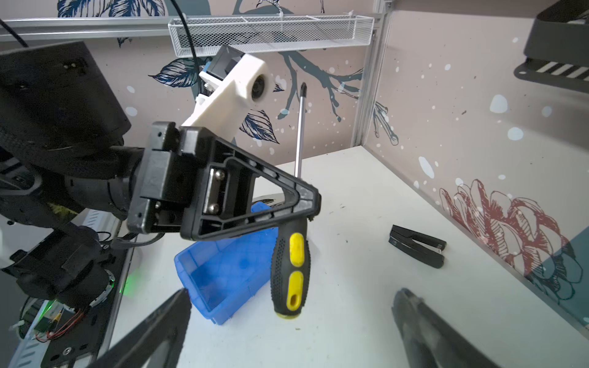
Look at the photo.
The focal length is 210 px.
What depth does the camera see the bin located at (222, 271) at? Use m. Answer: about 0.407 m
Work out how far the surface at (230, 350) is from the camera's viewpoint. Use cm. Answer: about 31.6 cm
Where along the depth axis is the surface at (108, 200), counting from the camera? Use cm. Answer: about 15.9 cm
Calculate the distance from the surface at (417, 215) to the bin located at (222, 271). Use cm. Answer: about 46.5 cm
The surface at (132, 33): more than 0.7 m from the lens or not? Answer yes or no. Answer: no
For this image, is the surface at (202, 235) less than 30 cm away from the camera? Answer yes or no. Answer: yes
